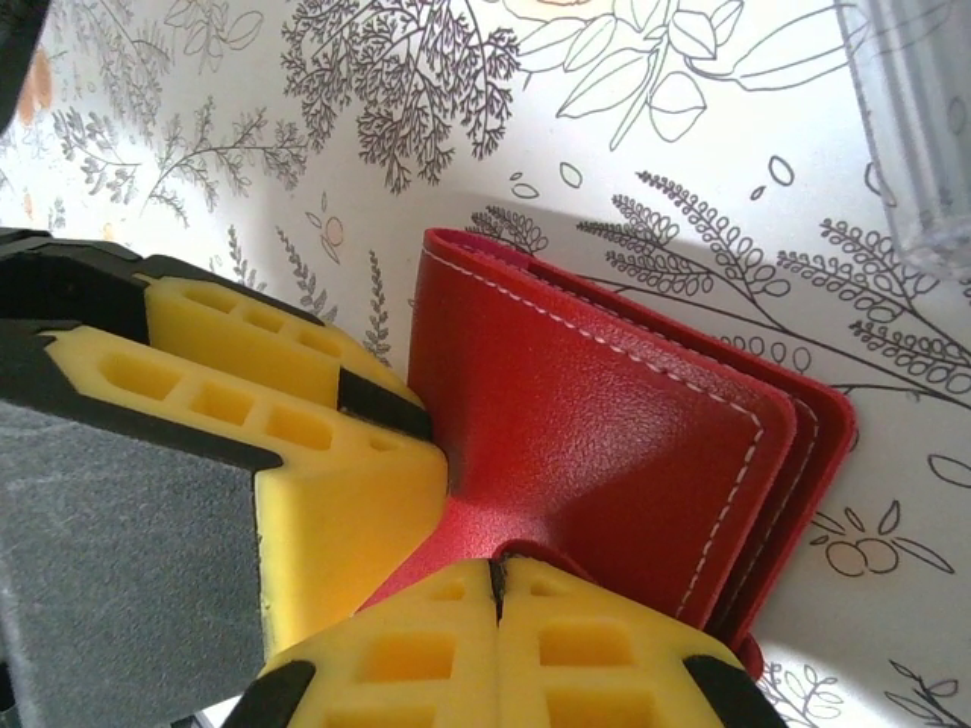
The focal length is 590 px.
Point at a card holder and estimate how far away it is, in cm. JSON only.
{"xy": [618, 443], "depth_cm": 8.5}
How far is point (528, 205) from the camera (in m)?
0.110
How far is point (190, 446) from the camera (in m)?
0.073
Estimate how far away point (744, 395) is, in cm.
7.2
